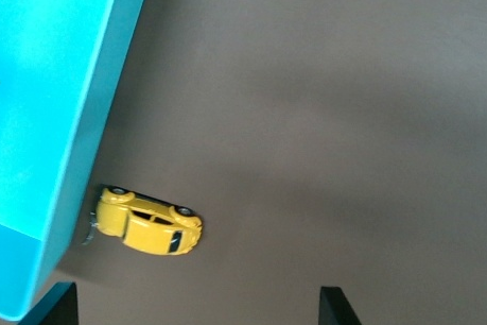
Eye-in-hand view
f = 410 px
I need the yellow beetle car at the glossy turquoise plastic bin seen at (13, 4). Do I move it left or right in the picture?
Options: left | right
left
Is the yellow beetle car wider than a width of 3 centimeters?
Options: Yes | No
Yes
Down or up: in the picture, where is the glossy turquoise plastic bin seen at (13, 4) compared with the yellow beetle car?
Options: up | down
up
